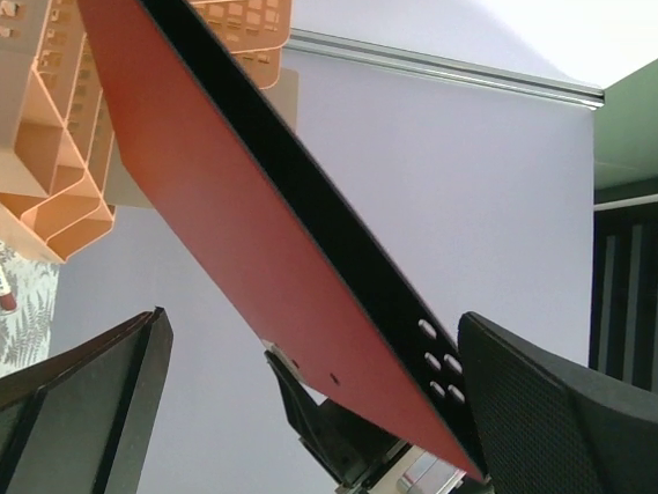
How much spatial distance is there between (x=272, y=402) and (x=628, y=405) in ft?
2.682

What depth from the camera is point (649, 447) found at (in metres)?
0.062

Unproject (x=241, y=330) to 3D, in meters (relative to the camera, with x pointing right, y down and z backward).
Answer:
(-0.149, 0.141, -0.840)

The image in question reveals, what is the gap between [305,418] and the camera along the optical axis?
38.8 cm

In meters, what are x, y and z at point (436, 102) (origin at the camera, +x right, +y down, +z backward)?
(0.201, -0.271, -0.938)

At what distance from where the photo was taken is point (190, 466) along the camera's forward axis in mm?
809

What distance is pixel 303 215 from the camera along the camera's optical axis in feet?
0.552

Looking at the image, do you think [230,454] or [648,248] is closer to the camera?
[230,454]

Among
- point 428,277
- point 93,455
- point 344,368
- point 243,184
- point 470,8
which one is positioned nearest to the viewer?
point 93,455

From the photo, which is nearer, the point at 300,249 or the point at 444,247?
the point at 300,249

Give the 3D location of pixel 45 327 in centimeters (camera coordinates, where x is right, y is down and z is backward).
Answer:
(-39.4, 11.2, -67.6)

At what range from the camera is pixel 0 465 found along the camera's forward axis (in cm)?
6.8

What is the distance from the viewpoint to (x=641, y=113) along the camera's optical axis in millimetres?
1599

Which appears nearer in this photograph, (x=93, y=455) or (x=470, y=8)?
(x=93, y=455)

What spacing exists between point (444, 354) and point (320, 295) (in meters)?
0.049

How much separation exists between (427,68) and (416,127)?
0.110 m

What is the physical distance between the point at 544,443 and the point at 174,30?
0.167 m

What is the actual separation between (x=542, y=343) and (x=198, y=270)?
645mm

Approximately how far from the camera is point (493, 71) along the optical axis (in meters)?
0.944

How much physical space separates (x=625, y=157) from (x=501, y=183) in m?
1.277

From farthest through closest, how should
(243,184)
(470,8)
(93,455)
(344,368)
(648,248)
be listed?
(648,248), (470,8), (344,368), (243,184), (93,455)

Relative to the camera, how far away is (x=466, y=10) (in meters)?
0.790

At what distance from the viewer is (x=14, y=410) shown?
7.3 centimetres
